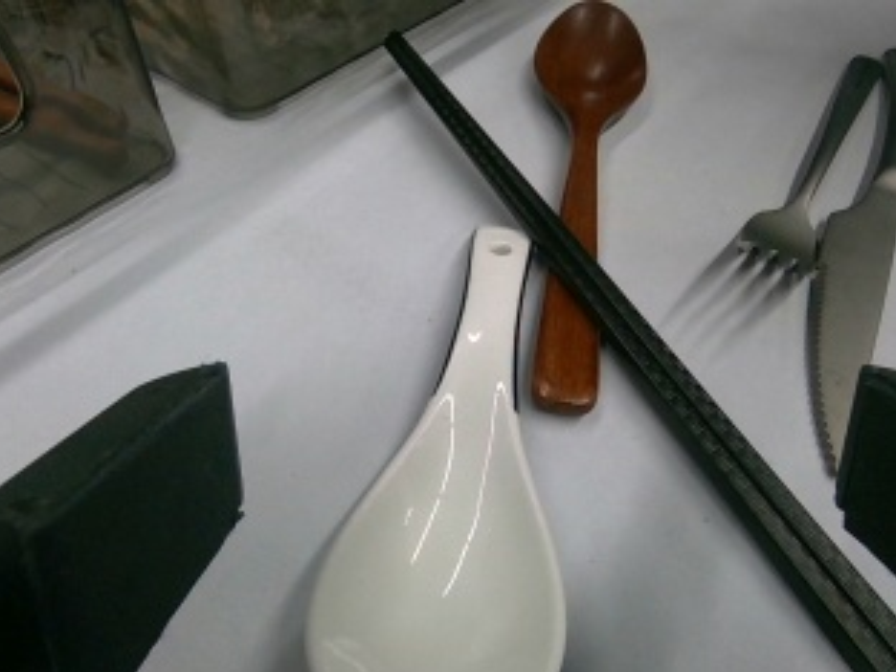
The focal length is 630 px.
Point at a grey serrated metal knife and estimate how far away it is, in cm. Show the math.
Pixel: (860, 228)
Opposite edges: (822, 250), (887, 263)
Size in the image = √((887 - 822)² + (263 - 250)²) = 66 px
Real size ≈ 2.0 cm
Distance = focal length · real size / size in the image = 630 · 2.0 / 66 = 19.1 cm
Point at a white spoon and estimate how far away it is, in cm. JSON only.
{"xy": [437, 613], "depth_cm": 10.5}
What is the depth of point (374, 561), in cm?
11.0
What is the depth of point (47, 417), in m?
0.138
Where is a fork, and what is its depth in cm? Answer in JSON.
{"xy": [776, 236], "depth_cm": 19.1}
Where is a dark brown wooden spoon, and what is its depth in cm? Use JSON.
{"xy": [590, 58], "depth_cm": 22.4}
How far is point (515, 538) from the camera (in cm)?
11.8
